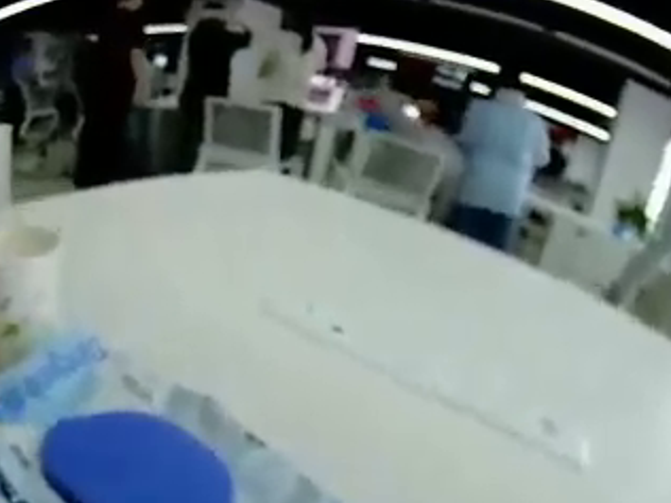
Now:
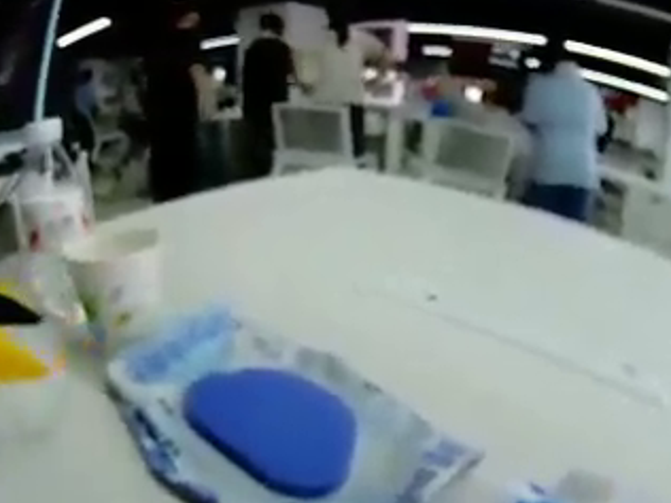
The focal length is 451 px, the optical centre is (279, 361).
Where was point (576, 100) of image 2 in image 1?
[516, 129]
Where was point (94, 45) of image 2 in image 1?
[42, 17]
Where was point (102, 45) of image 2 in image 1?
[50, 18]
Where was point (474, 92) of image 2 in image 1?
[413, 109]
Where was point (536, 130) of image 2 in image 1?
[469, 153]
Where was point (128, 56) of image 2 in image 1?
[77, 31]
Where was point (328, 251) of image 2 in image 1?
[232, 265]
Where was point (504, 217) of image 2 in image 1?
[428, 242]
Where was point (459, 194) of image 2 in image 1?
[383, 211]
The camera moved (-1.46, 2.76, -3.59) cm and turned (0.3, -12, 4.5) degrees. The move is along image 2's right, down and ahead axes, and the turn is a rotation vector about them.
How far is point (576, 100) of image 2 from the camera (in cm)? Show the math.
Match in image 1: (516, 129)
Lens distortion: too large to triangulate
Depth ≈ 166.1 cm
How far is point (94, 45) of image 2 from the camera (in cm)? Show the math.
Match in image 1: (42, 17)
Lens distortion: too large to triangulate
Depth ≈ 398.2 cm
